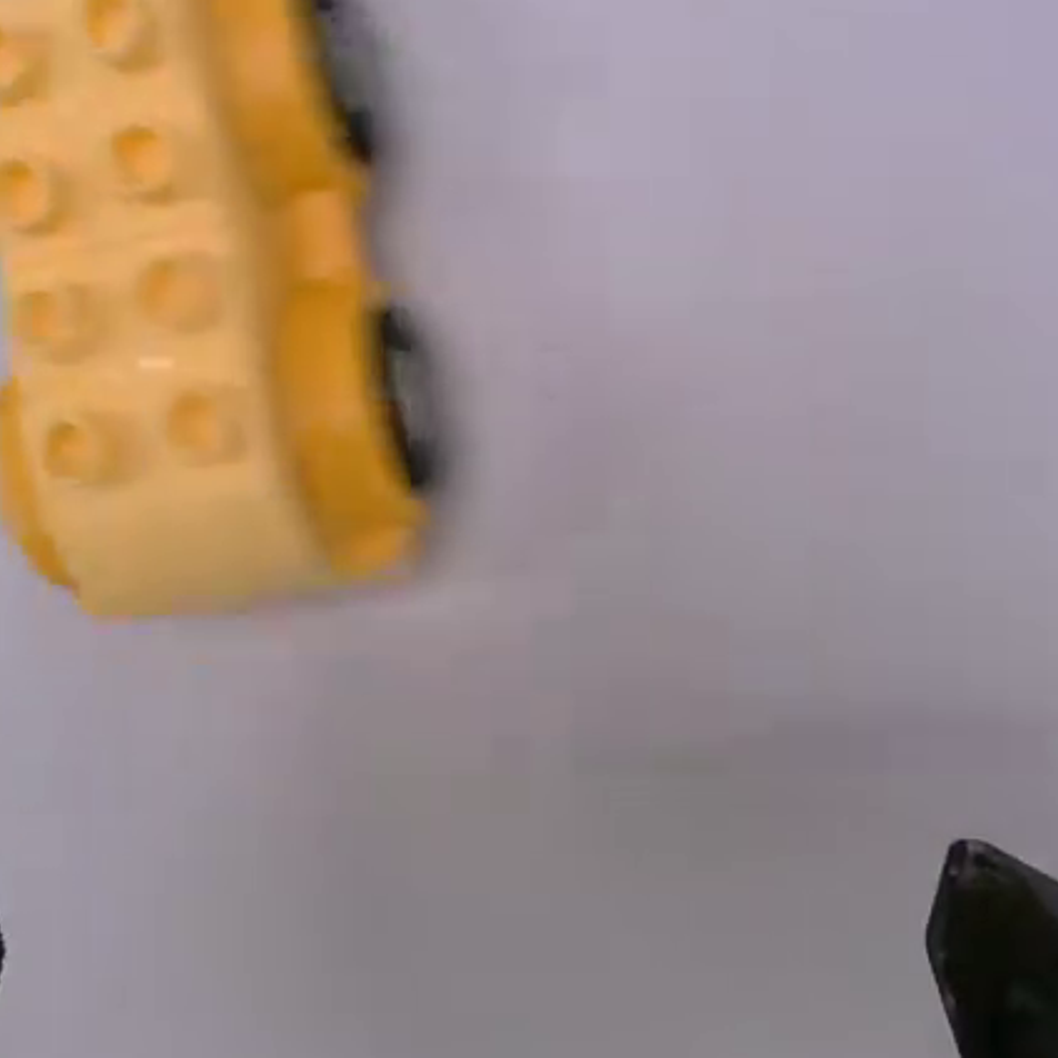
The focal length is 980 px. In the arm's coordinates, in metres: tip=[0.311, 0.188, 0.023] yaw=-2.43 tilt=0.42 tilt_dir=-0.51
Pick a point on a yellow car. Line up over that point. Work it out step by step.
Yellow car: at (155, 312)
Where the gripper would land: (519, 743)
Error right in the image ≈ -0.039 m
Error up in the image ≈ 0.062 m
Image right, in the arm's axes = (cos(yaw), sin(yaw)) = (cos(-2.43), sin(-2.43)) = (-0.757, -0.653)
Image up, in the arm's axes = (-sin(yaw), cos(yaw)) = (0.653, -0.757)
Move = error right × image right + error up × image up = -0.039 × (-0.757, -0.653) + 0.062 × (0.653, -0.757) = (0.070, -0.021) m
New position = tip + move = (0.311, 0.188) + (0.070, -0.021) = (0.381, 0.167) m
Length of the move = √(0.070² + (-0.021)²) = 0.073 m
Lined up to begin with (within 0.02 m)? 0.073 ≥ 0.02, so no
